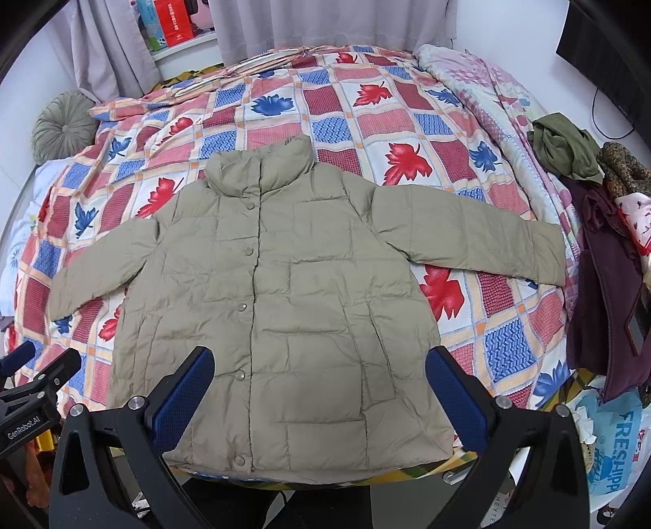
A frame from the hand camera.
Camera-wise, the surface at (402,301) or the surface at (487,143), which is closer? the surface at (402,301)
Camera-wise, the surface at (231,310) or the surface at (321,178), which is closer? the surface at (231,310)
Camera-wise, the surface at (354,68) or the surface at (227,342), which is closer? the surface at (227,342)
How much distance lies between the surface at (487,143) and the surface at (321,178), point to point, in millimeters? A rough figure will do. about 498 millimeters
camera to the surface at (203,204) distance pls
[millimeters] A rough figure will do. about 455 millimeters
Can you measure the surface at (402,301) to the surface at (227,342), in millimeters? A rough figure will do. about 261 millimeters
